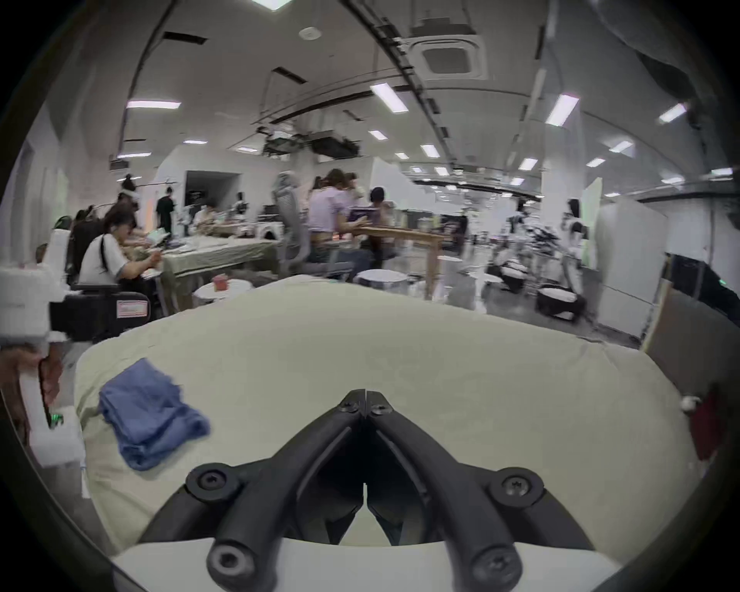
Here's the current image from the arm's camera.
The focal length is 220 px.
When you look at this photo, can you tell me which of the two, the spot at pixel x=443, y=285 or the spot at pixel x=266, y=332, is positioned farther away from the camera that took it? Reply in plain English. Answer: Comparing the spot at pixel x=443, y=285 with the spot at pixel x=266, y=332, the object at greater depth is the spot at pixel x=443, y=285.
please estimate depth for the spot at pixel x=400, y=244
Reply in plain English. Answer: Looking through the camera, the spot at pixel x=400, y=244 is about 3.01 meters away.
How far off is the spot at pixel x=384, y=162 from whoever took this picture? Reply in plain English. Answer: The camera is separated from the spot at pixel x=384, y=162 by 6.03 meters.
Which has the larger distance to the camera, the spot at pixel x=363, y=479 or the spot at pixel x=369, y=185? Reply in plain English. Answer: Depth comparison of the spot at pixel x=363, y=479 and the spot at pixel x=369, y=185: the farther is the spot at pixel x=369, y=185.
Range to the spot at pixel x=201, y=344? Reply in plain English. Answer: The spot at pixel x=201, y=344 sits 0.48 meters from the camera.
